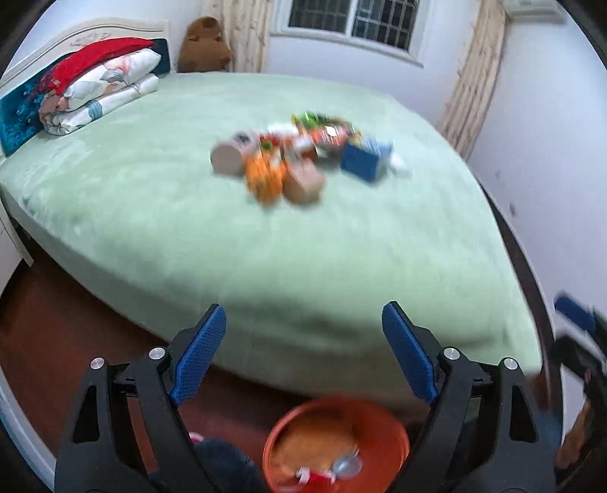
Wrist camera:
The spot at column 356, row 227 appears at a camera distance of 25 cm.
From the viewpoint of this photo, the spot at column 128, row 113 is 60 cm away.
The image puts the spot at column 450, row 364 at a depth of 6 cm.
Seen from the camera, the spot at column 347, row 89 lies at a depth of 114 cm.
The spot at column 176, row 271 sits 20 cm from the camera.
